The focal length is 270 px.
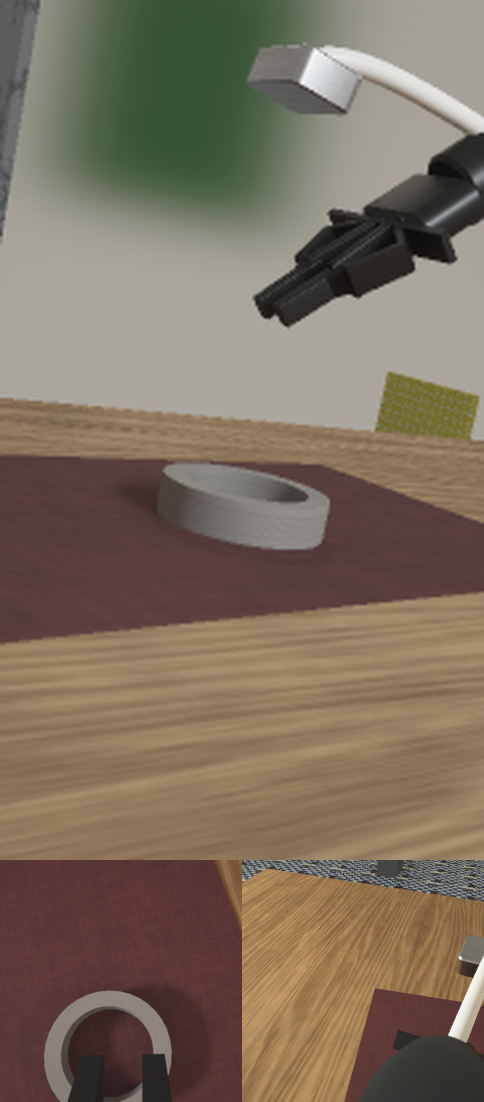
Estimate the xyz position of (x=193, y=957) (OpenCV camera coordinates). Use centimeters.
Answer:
(7.1, -2.3, 25.7)

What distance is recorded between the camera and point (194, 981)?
0.827 feet

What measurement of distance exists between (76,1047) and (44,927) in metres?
0.119

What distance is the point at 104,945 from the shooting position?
10.37 inches

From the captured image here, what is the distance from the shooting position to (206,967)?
0.835 feet

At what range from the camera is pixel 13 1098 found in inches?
9.34

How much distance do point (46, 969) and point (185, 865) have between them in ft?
0.587

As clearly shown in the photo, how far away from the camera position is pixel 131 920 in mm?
268

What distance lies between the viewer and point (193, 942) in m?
0.261

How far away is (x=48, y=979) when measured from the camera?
0.258 meters

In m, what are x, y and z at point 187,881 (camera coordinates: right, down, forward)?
(0.069, -0.104, 0.275)

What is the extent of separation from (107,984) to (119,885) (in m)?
0.104

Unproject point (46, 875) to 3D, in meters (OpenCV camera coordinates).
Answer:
(-0.076, -0.108, 0.282)

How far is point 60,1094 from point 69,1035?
4.7cm

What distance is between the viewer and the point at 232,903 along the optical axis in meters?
0.271

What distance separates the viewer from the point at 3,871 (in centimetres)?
28.5
